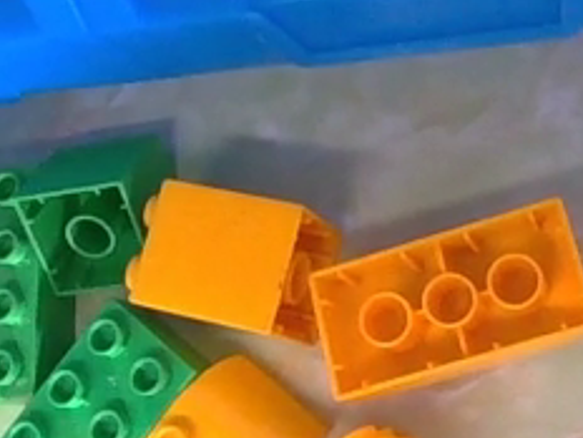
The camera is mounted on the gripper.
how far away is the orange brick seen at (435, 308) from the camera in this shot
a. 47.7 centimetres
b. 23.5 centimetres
b
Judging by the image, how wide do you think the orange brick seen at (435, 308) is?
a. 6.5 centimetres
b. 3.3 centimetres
b
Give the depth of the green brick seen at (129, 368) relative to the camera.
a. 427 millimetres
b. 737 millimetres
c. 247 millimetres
c
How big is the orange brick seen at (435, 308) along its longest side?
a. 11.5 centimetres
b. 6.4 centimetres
b
